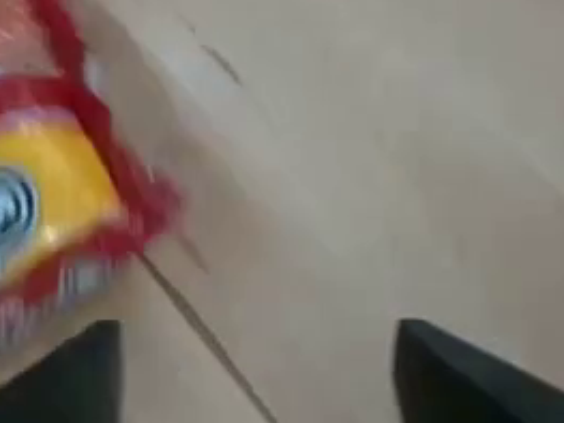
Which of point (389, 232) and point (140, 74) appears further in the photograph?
point (140, 74)

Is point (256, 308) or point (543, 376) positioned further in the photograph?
point (256, 308)

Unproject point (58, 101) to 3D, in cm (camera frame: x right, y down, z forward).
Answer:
(-6.2, -3.0, 18.9)

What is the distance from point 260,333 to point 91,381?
10.2cm

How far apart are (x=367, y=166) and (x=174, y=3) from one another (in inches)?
3.03

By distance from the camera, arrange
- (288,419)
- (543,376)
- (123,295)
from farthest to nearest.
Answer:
1. (123,295)
2. (288,419)
3. (543,376)

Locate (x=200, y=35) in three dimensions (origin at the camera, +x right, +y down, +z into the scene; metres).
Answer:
(-0.023, -0.050, 0.199)

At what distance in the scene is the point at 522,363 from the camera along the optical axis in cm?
15.7

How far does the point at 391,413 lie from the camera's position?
6.57 inches

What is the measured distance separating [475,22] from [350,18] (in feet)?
0.100

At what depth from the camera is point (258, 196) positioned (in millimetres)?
186

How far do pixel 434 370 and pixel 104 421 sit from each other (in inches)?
1.70

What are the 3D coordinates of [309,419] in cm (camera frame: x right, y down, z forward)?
(0.7, 5.2, 17.4)

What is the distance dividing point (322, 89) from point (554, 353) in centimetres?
8.3

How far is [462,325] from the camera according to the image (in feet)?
0.536

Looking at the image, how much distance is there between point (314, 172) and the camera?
18.1 cm

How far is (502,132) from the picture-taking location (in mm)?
164

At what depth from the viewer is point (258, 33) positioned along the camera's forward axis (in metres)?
0.192

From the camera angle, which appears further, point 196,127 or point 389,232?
point 196,127

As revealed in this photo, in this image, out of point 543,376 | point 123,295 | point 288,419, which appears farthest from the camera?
point 123,295

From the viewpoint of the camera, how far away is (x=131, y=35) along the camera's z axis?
208 millimetres

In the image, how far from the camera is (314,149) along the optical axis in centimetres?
18.2

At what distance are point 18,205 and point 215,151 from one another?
0.180ft
